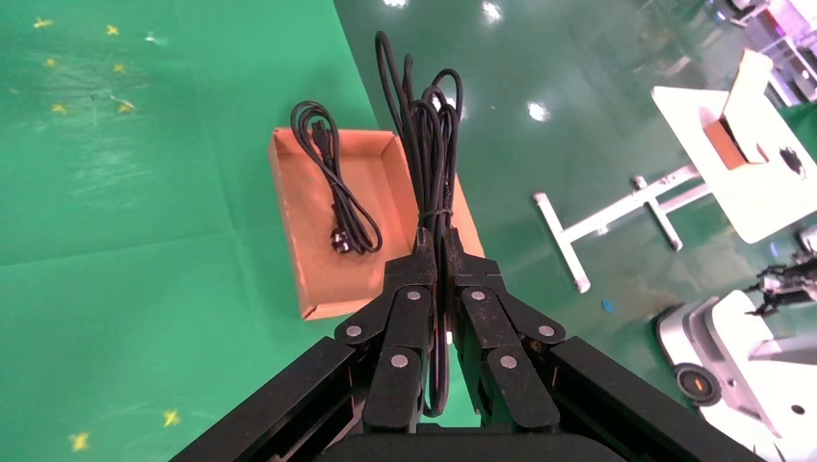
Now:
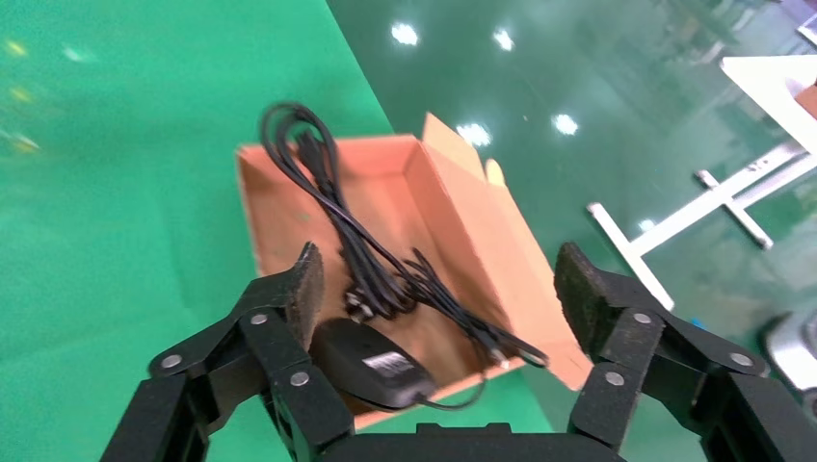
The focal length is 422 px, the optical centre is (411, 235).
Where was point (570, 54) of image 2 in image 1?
[545, 51]
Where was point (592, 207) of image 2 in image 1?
[537, 196]
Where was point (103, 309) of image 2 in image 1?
[182, 224]
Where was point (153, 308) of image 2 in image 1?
[212, 227]
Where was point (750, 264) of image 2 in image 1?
[660, 260]
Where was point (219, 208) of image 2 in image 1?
[253, 166]
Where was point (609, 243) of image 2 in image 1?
[547, 229]
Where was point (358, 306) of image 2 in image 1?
[340, 242]
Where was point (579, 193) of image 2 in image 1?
[528, 182]
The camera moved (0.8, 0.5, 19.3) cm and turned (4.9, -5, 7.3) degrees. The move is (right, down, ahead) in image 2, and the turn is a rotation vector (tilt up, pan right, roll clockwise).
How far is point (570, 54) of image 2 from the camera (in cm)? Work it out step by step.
Same point in image 1: (545, 51)
Lens distortion: small
Without the rotation = (545, 51) rotated by (-4.9, 5, -7.3) degrees = (559, 70)
Shift in y = 70 - 54 = 16 px
Pixels from centre = 70 - 235 = -165 px
Depth = (focal length * move down - pixels from centre * move ahead) / shift = (422 * 0.5 - (-165) * 19.3) / 16 = (211 - (-3184.5)) / 16 = 3395.5 / 16 = 212.2 cm
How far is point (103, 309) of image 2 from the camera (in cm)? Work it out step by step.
Same point in image 1: (182, 224)
Lens distortion: small
Without the rotation = (182, 224) rotated by (-4.9, 5, -7.3) degrees = (229, 286)
Shift in x = 229 - 103 = 126 px
Pixels from centre = 229 - 411 = -182 px
Depth = (focal length * move right - pixels from centre * move ahead) / shift = (422 * 0.8 - (-182) * 19.3) / 126 = (337.6 - (-3512.6)) / 126 = 3850.2 / 126 = 30.6 cm
